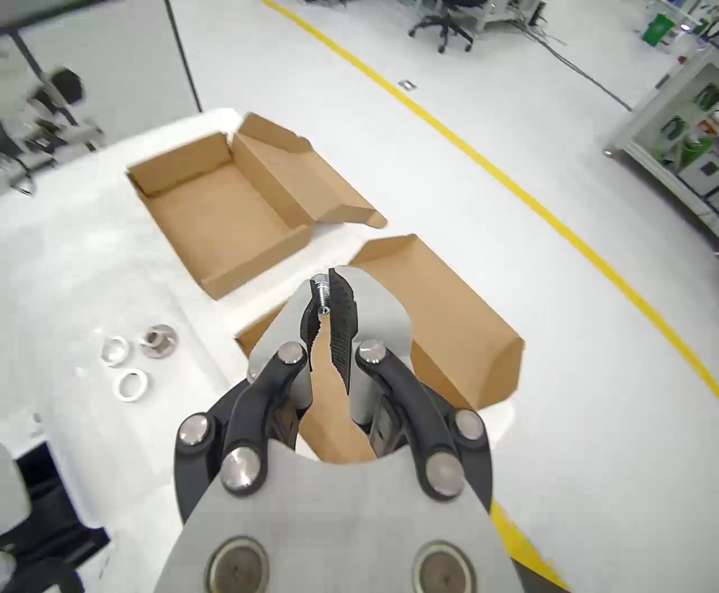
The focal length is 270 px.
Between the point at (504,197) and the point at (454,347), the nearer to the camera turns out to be the point at (454,347).
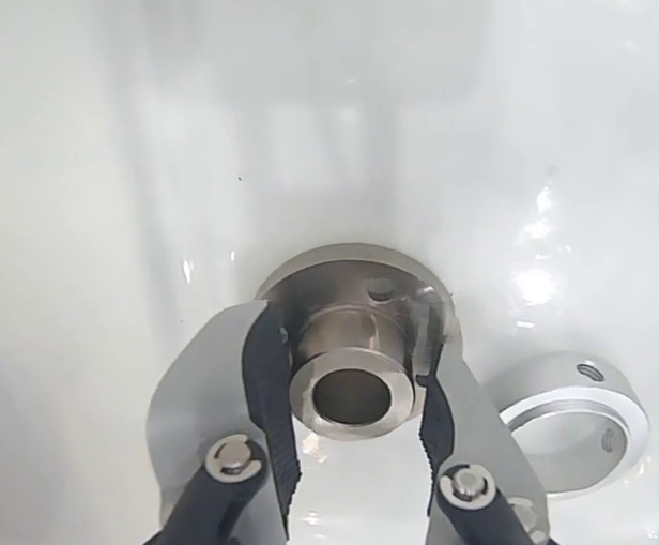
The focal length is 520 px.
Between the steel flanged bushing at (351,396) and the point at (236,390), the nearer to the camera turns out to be the point at (236,390).
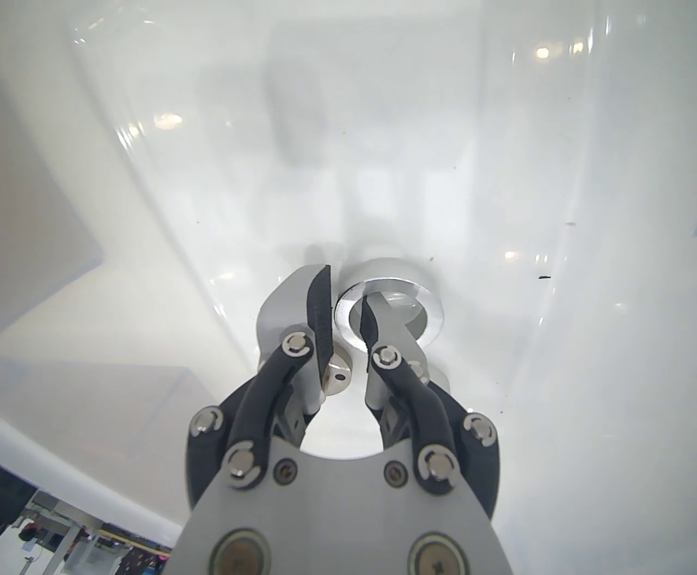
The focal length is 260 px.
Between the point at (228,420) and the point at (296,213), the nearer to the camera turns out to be the point at (228,420).
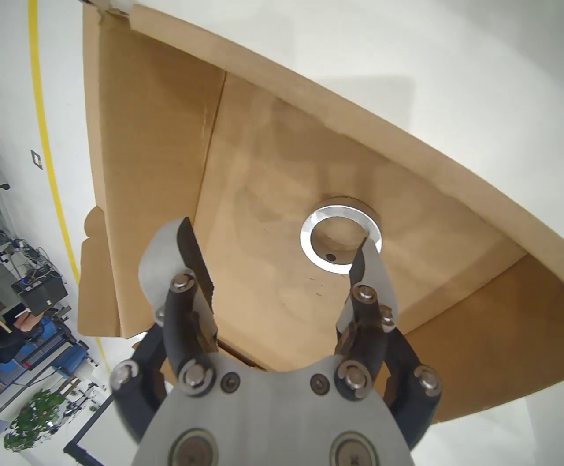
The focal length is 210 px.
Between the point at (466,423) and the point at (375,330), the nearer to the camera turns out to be the point at (375,330).
